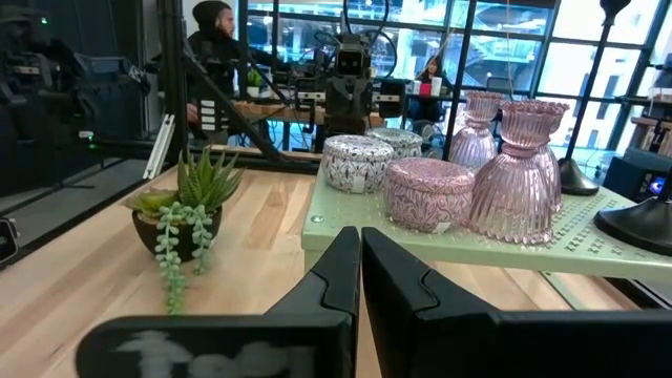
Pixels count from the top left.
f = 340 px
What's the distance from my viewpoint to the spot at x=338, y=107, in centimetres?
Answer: Roughly 53.1 centimetres.
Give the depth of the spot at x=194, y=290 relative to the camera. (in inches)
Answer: Roughly 14.3 inches.
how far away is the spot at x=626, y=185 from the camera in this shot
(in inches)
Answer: Roughly 110.3 inches.
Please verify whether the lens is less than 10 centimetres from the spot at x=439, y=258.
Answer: No.
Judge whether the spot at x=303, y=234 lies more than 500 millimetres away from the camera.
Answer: No.
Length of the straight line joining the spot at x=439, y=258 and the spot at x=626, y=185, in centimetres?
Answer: Roughly 349.9 centimetres.
